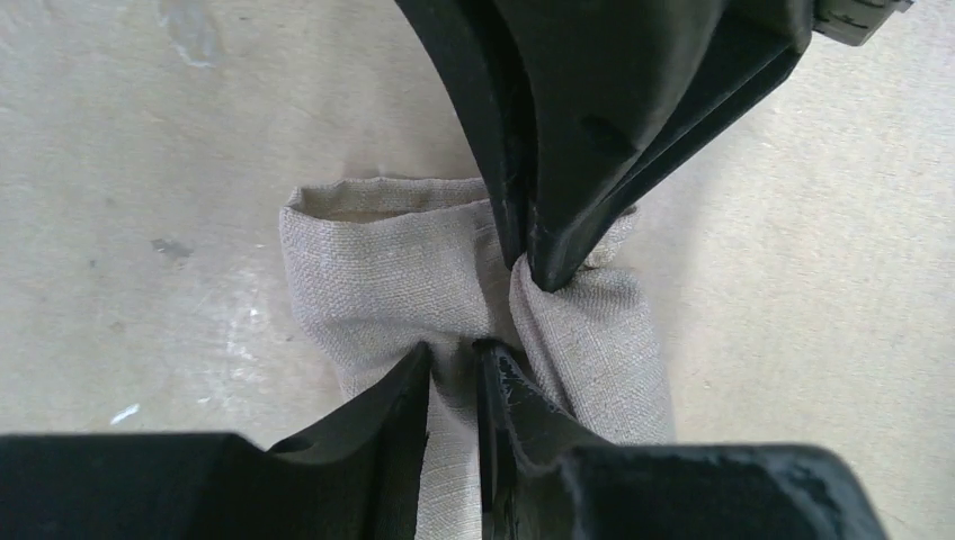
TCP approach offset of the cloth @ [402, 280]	0.6 cm
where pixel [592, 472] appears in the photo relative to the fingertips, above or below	below
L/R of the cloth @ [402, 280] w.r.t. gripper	left
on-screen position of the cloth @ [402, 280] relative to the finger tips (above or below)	above
